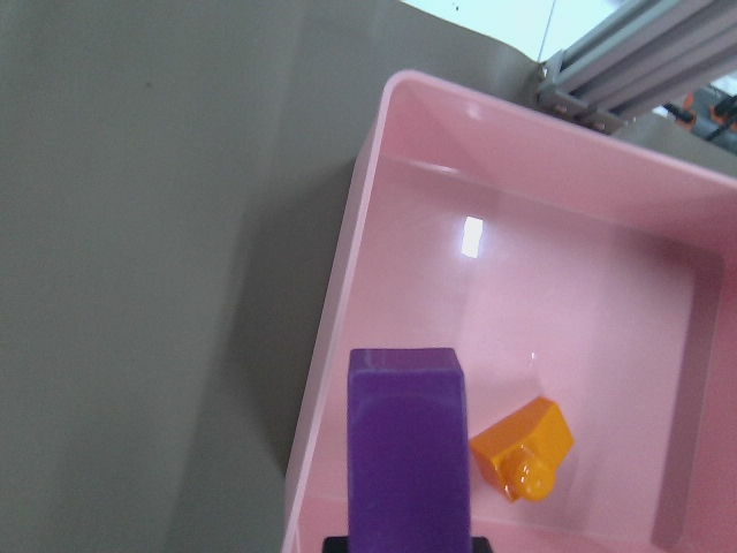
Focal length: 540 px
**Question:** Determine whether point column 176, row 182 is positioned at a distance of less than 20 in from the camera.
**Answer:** Yes

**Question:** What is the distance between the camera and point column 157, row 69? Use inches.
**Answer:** Close to 13.1 in.

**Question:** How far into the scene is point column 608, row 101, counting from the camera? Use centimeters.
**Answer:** Its depth is about 35.8 cm.

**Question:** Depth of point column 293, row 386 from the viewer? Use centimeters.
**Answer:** Its depth is about 34.4 cm.

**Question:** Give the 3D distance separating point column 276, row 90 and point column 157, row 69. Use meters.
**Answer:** Approximately 0.074 m.

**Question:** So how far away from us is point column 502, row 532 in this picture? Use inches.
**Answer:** Somewhere near 14.3 in.

